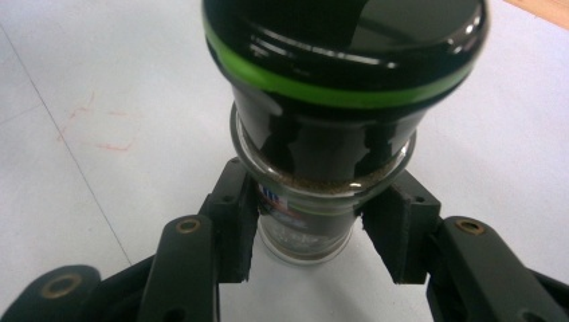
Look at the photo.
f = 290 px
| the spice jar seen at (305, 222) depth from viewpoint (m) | 0.073 |
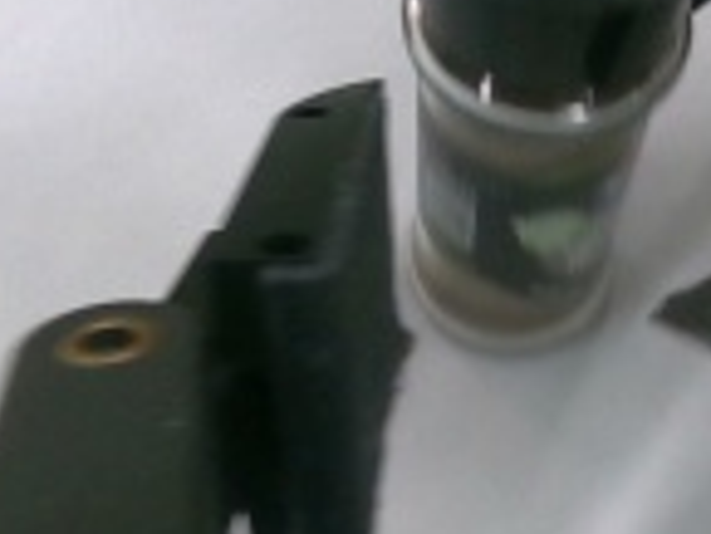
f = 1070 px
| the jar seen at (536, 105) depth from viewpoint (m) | 0.144 |
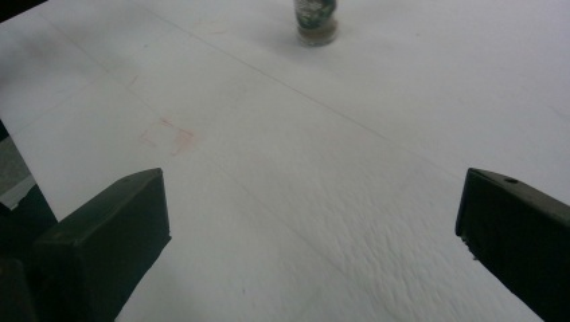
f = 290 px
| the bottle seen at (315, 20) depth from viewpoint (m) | 0.255 |
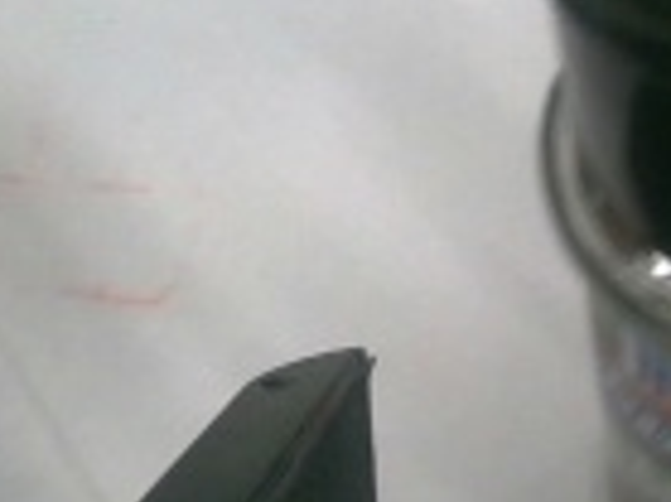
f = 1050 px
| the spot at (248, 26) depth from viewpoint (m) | 0.220 |
